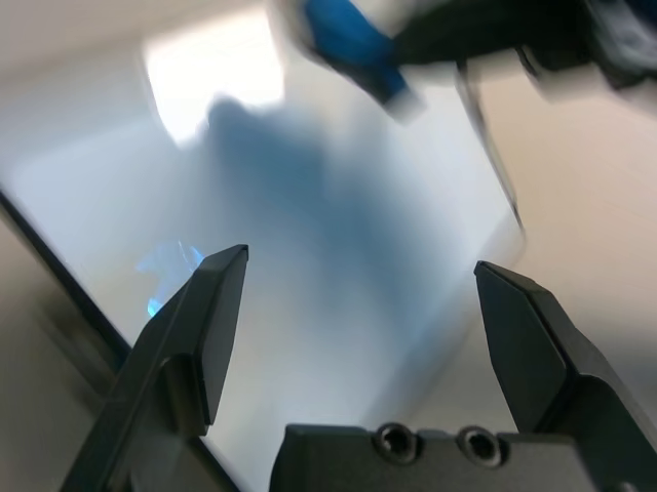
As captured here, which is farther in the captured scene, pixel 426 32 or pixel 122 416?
pixel 426 32

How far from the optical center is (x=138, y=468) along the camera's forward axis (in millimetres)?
64

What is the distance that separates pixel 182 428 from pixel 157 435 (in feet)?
0.045

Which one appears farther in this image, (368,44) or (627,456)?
(368,44)

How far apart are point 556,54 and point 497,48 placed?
0.024 metres

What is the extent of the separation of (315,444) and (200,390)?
35 mm

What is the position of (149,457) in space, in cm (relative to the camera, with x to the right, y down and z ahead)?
(-3.1, 3.6, 6.9)

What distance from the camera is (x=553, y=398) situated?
0.273 ft

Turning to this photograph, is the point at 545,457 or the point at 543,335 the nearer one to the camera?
the point at 545,457

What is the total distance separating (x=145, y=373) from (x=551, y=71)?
0.185 m

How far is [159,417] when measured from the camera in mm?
73

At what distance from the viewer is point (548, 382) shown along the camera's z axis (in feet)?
0.280

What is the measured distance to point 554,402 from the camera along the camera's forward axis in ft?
0.274

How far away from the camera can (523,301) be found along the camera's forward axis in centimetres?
9.8

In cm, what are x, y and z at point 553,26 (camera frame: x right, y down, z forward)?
(8.6, -8.5, 15.4)

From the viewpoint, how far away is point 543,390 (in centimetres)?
8.7

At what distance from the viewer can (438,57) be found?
0.168 metres

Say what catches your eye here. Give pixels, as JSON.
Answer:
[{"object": "board", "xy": [256, 154]}]
